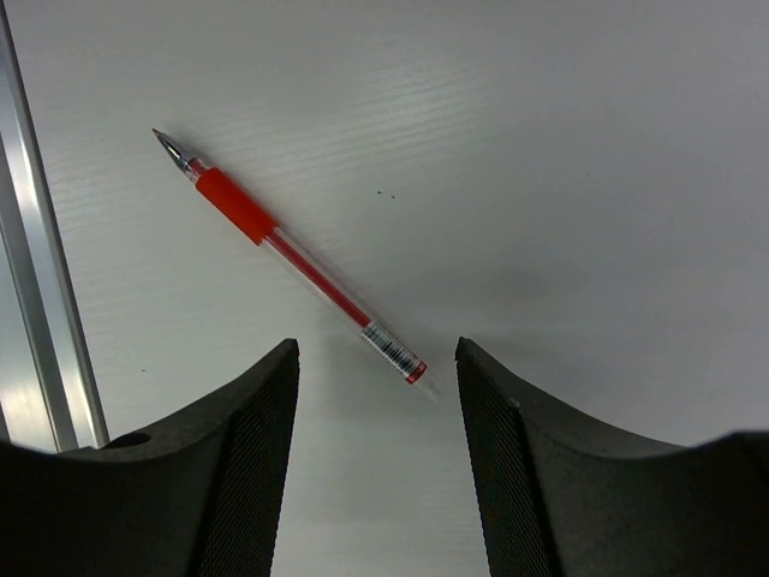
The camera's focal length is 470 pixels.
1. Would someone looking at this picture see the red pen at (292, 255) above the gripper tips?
Yep.
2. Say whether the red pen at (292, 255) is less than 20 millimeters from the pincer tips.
Nope.
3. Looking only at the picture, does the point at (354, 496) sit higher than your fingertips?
Nope.
